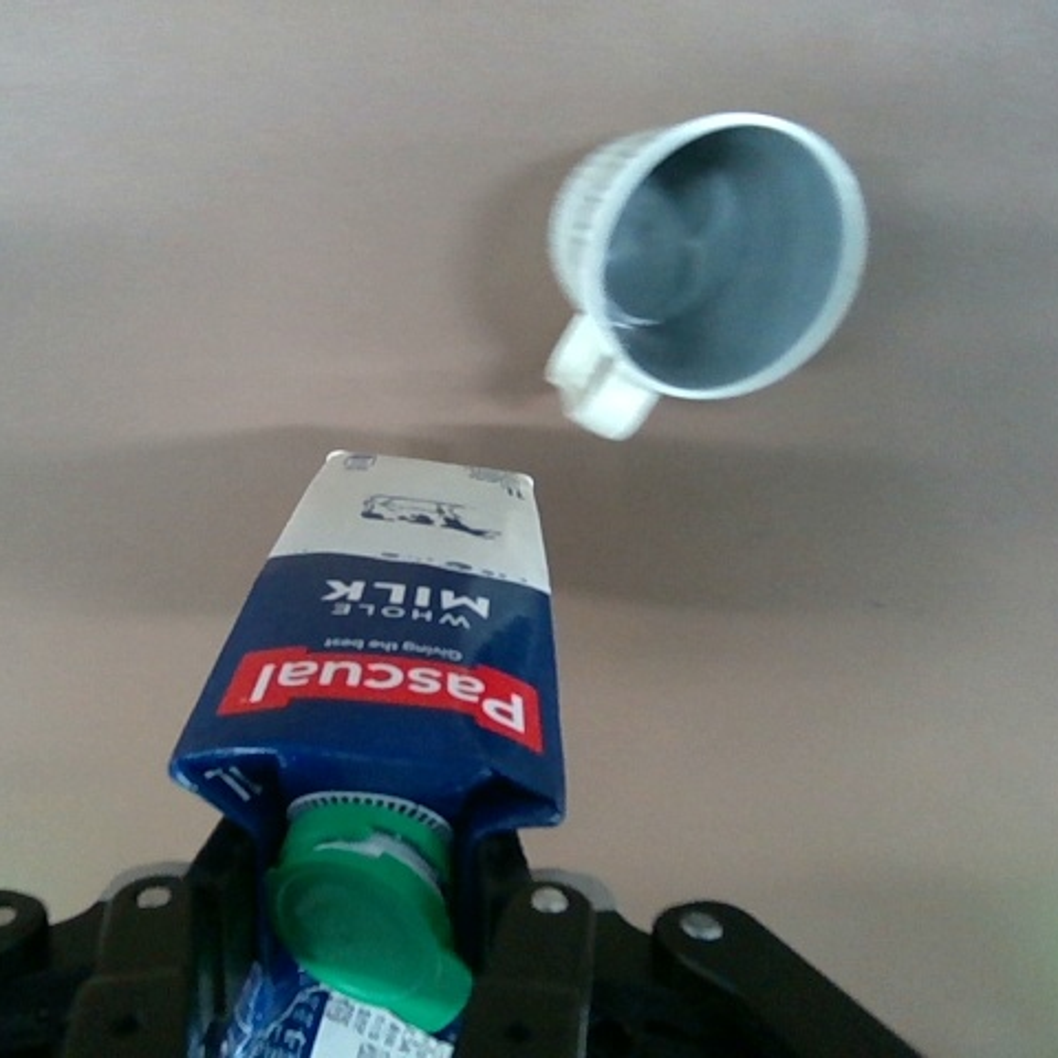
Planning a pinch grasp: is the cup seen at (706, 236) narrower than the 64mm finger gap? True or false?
False.
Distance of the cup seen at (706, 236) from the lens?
It's 12.9in away.
